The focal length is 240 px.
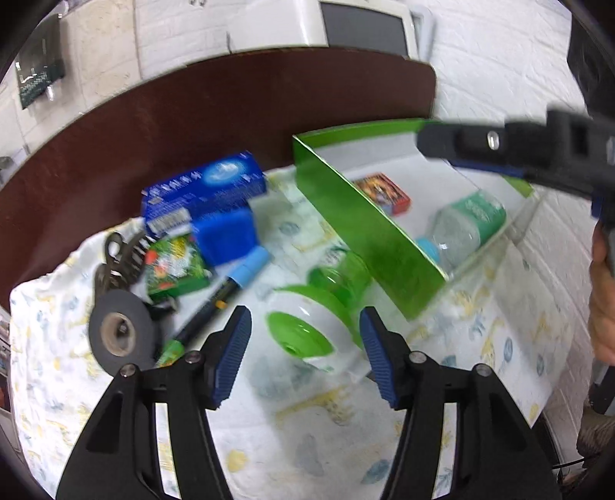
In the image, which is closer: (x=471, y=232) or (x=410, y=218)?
(x=471, y=232)

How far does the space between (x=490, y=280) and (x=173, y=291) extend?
31.4 centimetres

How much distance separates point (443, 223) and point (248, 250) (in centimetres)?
17.7

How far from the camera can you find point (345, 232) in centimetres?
21.9

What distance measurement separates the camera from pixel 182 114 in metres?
0.173

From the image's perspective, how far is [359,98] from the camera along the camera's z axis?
246 millimetres

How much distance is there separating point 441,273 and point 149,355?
0.211 metres

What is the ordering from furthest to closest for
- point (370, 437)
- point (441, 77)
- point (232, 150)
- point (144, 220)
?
point (441, 77) → point (232, 150) → point (144, 220) → point (370, 437)

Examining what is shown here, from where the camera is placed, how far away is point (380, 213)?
0.160 meters

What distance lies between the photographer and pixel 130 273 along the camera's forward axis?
0.181m

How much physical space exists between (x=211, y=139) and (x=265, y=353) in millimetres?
207

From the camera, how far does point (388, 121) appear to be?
0.279 meters

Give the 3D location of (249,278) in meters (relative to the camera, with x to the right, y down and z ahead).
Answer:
(-0.050, 0.022, 0.193)

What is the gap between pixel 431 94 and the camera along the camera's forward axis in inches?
11.09

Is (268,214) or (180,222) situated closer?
(180,222)

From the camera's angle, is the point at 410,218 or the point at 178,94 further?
the point at 410,218

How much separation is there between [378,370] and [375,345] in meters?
0.011

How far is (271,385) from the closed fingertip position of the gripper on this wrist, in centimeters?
6.8

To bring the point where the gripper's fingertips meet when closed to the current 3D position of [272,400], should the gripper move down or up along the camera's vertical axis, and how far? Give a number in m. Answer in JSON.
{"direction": "down", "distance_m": 0.069}

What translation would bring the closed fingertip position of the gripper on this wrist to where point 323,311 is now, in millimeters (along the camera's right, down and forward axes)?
(8, -3, -8)

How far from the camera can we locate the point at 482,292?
19.0 centimetres

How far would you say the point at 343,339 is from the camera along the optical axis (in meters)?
0.124

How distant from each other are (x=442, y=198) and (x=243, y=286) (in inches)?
10.77

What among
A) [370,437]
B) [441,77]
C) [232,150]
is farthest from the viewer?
[441,77]

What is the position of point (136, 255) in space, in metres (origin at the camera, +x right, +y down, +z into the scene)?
(-0.170, 0.004, 0.188)

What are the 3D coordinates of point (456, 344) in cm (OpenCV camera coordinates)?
(12.6, 7.8, 16.1)

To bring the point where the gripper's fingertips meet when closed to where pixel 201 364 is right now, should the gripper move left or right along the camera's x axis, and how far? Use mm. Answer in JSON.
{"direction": "left", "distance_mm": 38}
